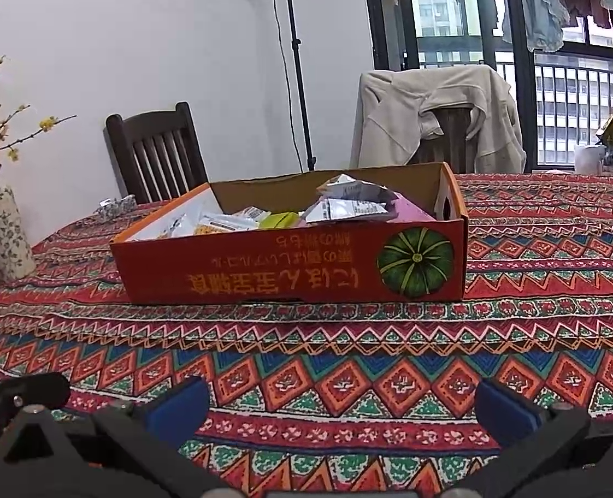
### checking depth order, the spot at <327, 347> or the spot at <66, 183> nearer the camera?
the spot at <327, 347>

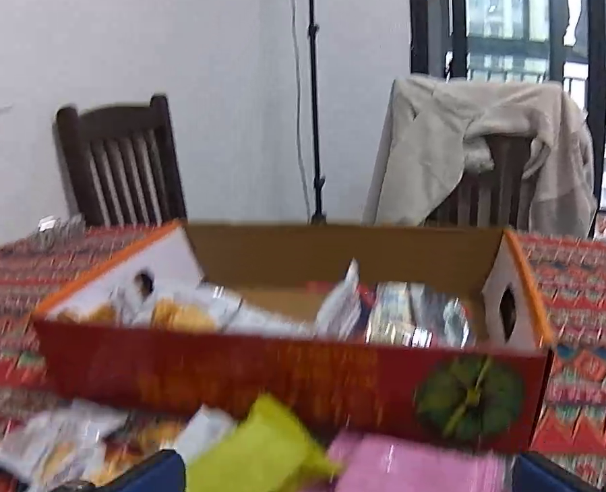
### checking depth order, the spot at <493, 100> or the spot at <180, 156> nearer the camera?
the spot at <493, 100>

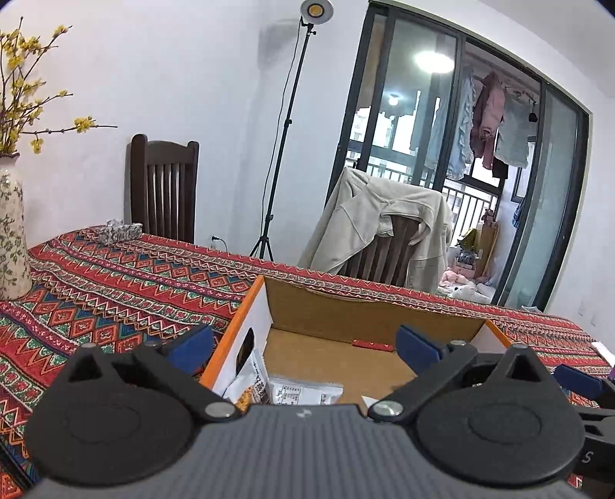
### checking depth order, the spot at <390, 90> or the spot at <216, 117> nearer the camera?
the spot at <216, 117>

